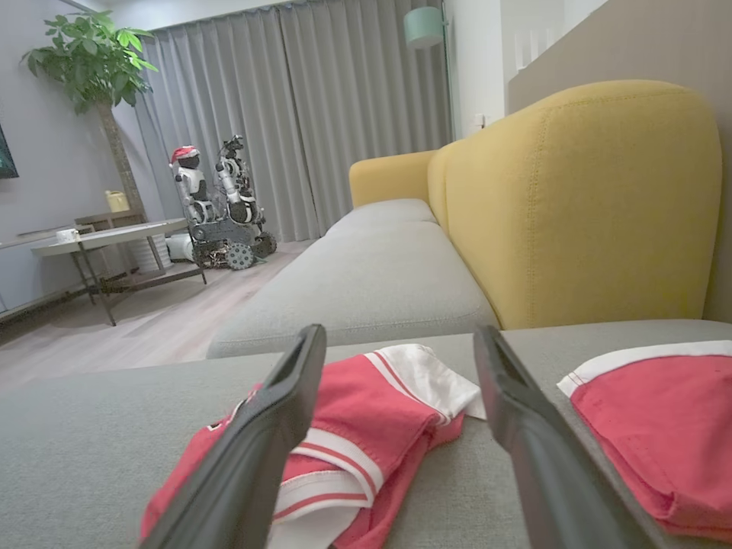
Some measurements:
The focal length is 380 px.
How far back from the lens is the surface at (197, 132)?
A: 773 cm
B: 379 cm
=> B
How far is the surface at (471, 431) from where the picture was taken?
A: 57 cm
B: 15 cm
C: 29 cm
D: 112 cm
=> C
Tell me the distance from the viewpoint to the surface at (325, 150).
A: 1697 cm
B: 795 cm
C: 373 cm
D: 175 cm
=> C
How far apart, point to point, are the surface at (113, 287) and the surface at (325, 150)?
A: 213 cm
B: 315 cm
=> A
